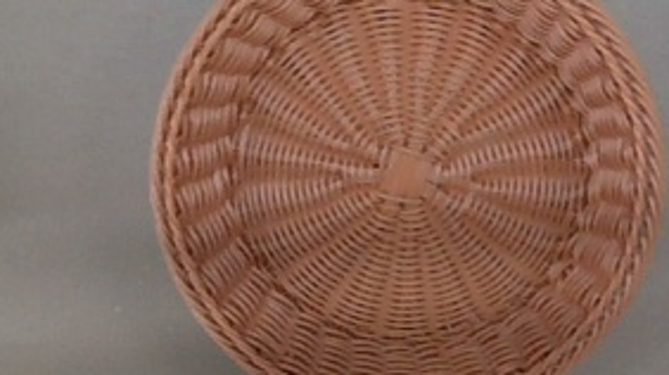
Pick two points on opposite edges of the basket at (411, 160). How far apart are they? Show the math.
True size ≈ 29.0 cm
Edges: (153, 172), (663, 172)
Size in pixels = 663 - 153 = 510 px
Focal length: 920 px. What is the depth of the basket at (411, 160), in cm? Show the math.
Depth = focal length * true size / size in pixels = 920 * 29.0 / 510 = 52.3 cm
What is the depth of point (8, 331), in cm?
60.6
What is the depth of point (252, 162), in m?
0.569
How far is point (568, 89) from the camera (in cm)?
55.0
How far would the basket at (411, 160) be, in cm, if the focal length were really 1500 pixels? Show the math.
Depth = focal length * true size / size in pixels = 1500 * 29.0 / 510 = 85.3 cm
